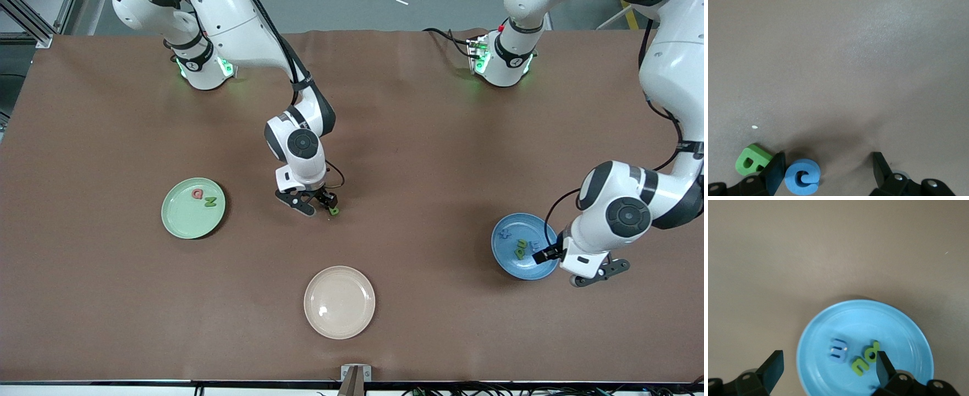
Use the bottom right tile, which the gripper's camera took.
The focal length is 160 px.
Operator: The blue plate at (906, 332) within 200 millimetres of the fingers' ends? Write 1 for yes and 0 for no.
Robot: 1
